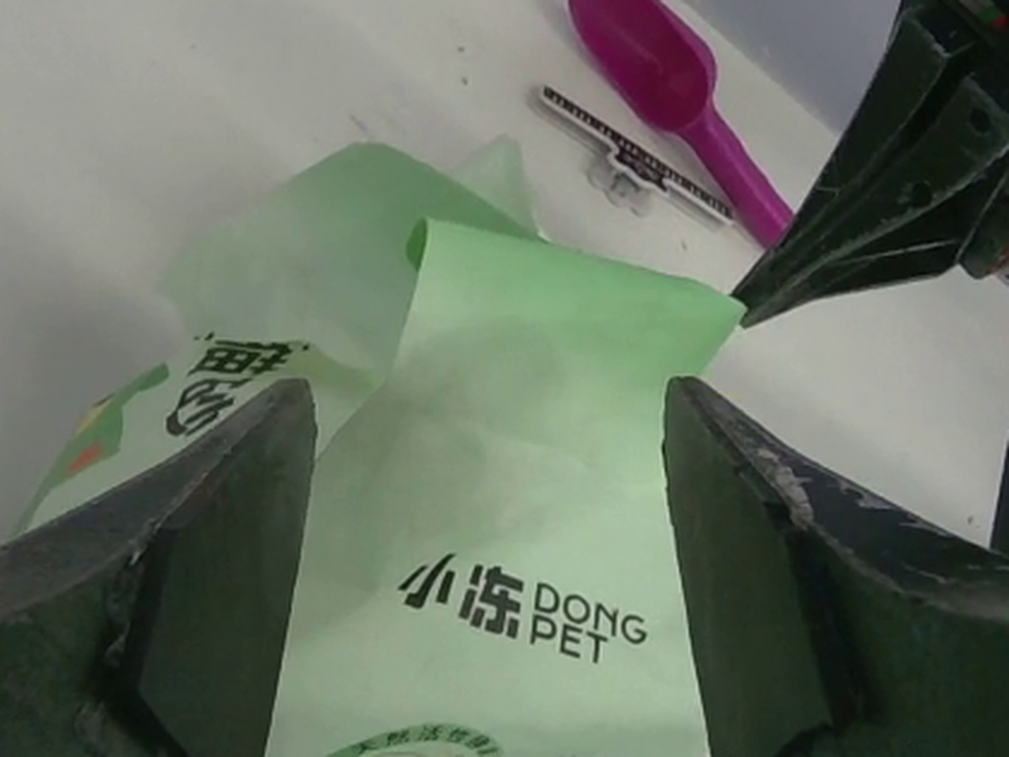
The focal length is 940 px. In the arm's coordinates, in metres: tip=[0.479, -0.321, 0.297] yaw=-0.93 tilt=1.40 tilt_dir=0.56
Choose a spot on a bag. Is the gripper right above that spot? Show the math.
Bag: at (492, 690)
Where the gripper would land: (392, 471)
Error right in the image ≈ 0.030 m
Error up in the image ≈ -0.037 m
Image right, in the arm's axes = (cos(yaw), sin(yaw)) = (cos(-0.93), sin(-0.93)) = (0.598, -0.802)
Image up, in the arm's axes = (-sin(yaw), cos(yaw)) = (0.802, 0.598)
Move = error right × image right + error up × image up = 0.030 × (0.598, -0.802) + (-0.037) × (0.802, 0.598) = (-0.012, -0.046) m
Goal = tip + move = (0.479, -0.321) + (-0.012, -0.046) = (0.467, -0.367) m
Length of the move = √((-0.012)² + (-0.046)²) = 0.048 m
Lined up (within 0.02 m)? 0.048 ≥ 0.02, so no
